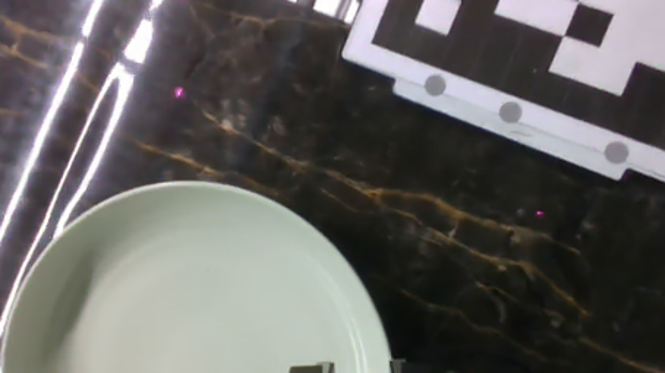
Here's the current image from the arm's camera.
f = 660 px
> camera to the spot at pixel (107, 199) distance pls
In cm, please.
35.6
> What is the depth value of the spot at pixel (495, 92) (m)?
0.301
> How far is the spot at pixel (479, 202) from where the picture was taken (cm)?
30.6
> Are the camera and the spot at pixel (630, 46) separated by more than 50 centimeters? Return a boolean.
False
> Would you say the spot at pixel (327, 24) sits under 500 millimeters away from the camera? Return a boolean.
True
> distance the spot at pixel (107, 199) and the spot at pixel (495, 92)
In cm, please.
20.6
